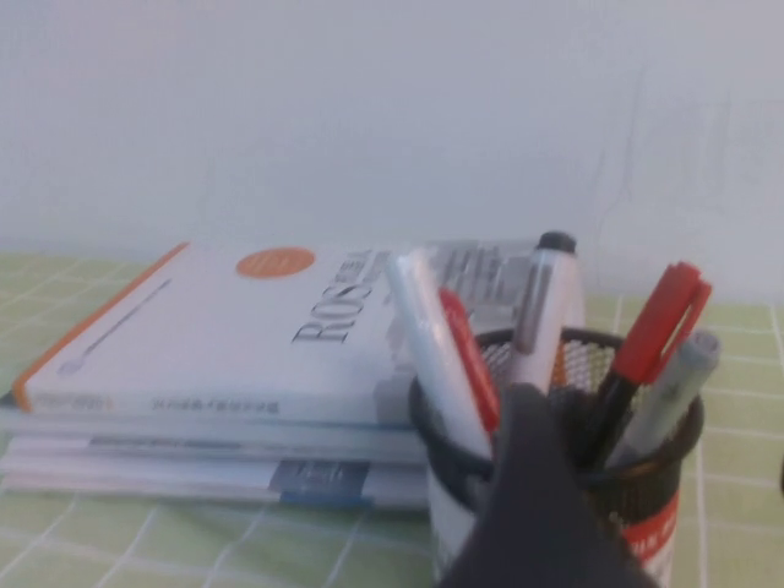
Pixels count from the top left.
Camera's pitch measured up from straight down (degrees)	66 deg
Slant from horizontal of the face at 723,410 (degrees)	0 deg
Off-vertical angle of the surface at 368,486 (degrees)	69 deg
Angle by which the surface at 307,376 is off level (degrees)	4 deg
